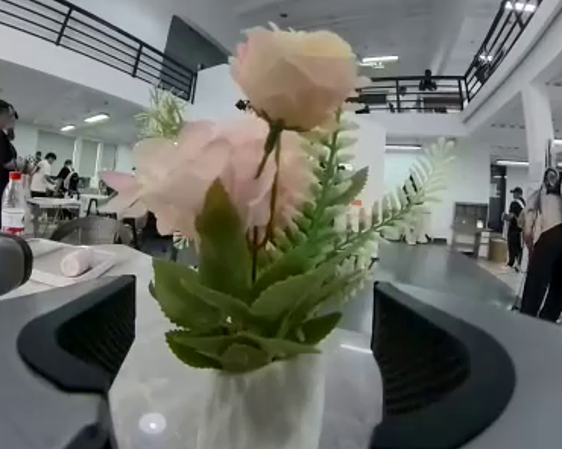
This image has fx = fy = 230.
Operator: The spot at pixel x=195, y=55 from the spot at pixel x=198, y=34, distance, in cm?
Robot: 60.8 cm
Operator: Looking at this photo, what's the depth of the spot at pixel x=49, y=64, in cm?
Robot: 175.0 cm
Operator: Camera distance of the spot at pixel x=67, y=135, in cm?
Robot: 514.9 cm
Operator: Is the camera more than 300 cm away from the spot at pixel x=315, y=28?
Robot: yep
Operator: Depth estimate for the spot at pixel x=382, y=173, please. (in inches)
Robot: 127.3 in
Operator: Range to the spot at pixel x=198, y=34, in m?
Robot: 4.157 m
